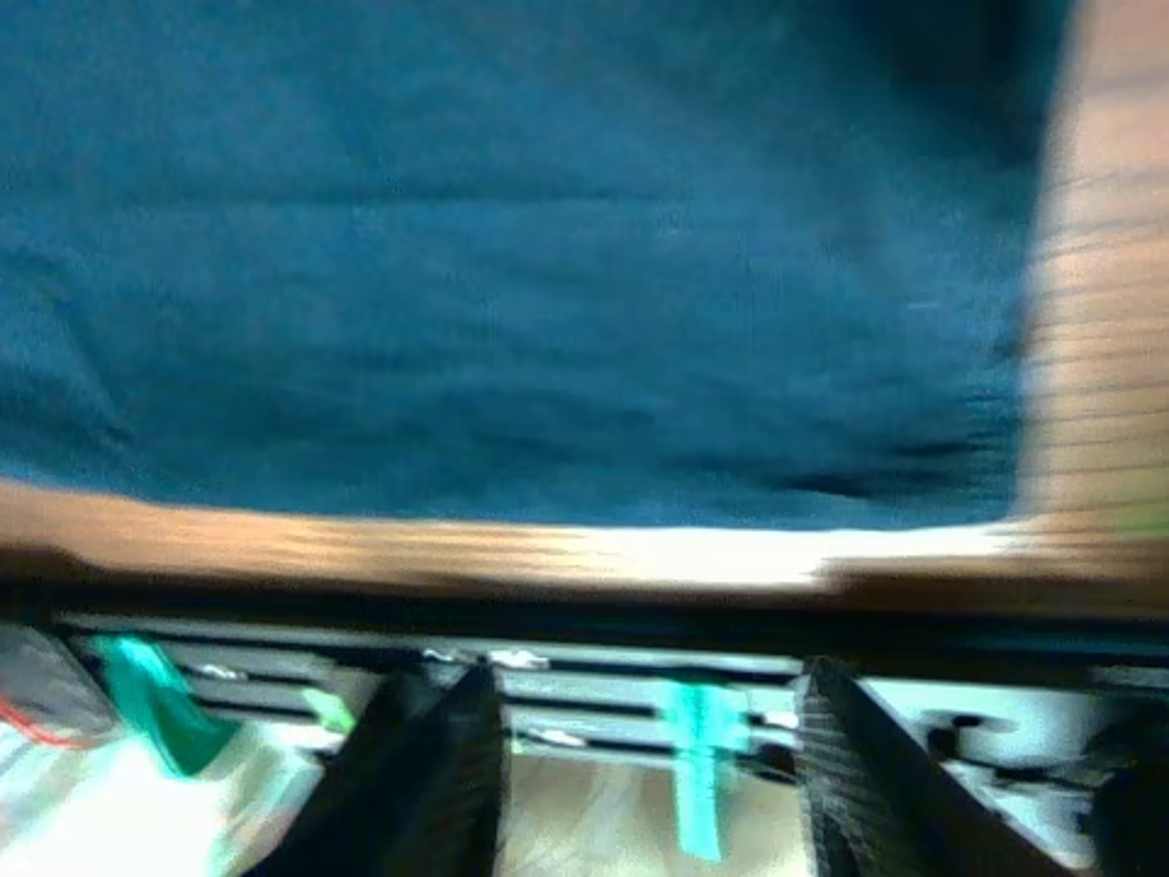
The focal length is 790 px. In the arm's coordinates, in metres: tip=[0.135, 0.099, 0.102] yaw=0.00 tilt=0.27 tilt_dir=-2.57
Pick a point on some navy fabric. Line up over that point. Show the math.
Navy fabric: pixel (505, 259)
Where the gripper would land: (761, 326)
Gap right in the image ~ -0.064 m
Gap up in the image ~ 0.012 m
Image right, in the arm's axes = (cos(yaw), sin(yaw)) = (cos(0.00), sin(0.00)) = (1.000, 0.000)
Image up, in the arm's axes = (-sin(yaw), cos(yaw)) = (0.000, 1.000)
Move = gap right * image right + gap up * image up = -0.064 * (1.000, 0.000) + 0.012 * (0.000, 1.000) = (-0.064, 0.012) m
Goal = tip + move = (0.135, 0.099) + (-0.064, 0.012) = (0.071, 0.111) m
Length of the move = sqrt((-0.064)**2 + 0.012**2) = 0.065 m
Lined up before the move (within 0.02 m)? 0.065 >= 0.02, so no
